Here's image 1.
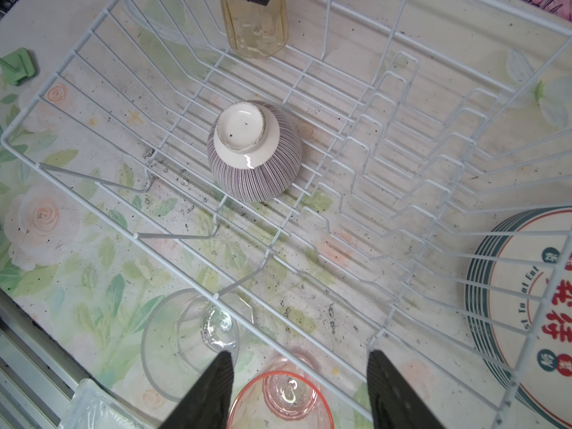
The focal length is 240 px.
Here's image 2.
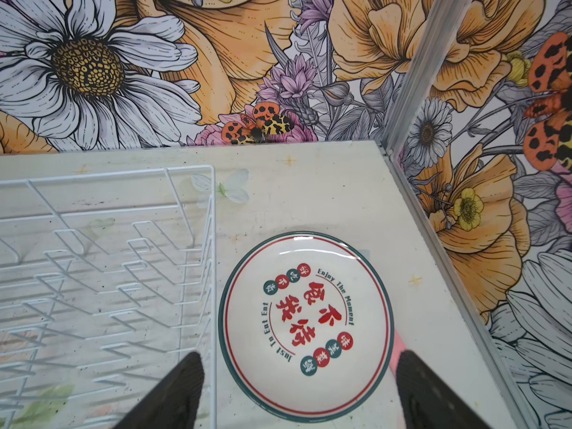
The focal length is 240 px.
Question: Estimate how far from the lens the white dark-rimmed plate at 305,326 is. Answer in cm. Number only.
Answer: 27.6

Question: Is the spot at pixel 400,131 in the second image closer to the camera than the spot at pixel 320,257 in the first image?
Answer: no

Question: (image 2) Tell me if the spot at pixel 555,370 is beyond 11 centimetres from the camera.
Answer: yes

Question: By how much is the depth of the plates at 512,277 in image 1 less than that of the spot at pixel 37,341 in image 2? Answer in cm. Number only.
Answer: 6.4

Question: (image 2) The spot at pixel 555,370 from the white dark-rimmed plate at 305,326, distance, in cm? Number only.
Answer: 30.8

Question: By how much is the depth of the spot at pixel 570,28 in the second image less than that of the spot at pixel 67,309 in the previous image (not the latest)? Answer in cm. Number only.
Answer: 6.9

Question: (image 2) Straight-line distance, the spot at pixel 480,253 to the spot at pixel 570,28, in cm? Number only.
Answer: 26.6

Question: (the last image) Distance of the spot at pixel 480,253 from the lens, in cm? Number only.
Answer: 35.7

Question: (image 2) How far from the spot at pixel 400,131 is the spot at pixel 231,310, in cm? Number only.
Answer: 49.5

